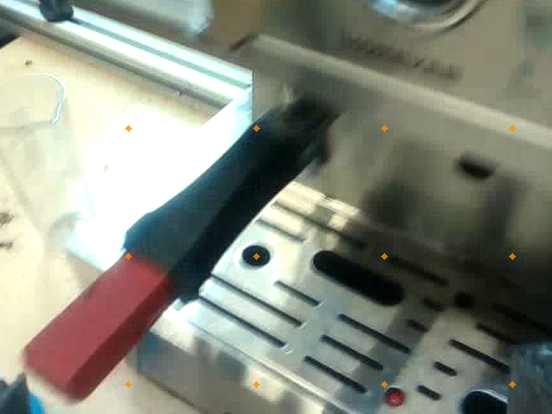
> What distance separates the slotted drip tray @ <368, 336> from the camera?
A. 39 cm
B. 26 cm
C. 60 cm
A. 39 cm
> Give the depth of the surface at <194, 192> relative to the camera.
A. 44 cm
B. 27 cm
B. 27 cm
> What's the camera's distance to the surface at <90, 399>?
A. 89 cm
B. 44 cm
B. 44 cm
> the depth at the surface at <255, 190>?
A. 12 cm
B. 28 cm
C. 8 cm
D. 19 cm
B. 28 cm
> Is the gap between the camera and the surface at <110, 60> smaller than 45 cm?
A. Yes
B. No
B. No
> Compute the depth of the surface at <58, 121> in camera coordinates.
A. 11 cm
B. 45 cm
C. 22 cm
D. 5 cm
B. 45 cm
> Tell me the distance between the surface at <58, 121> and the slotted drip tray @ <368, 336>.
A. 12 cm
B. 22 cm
B. 22 cm
